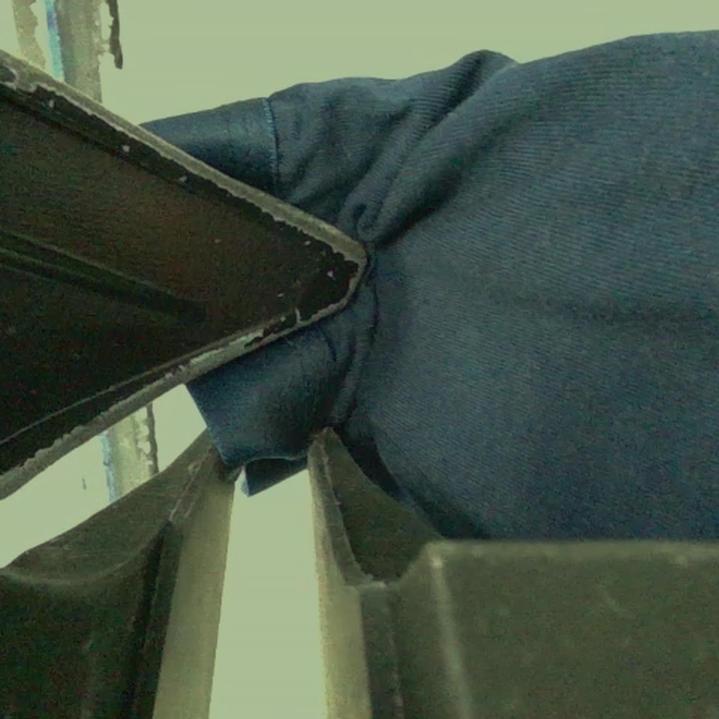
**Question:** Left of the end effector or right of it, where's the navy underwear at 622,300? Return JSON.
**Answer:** {"value": "right"}

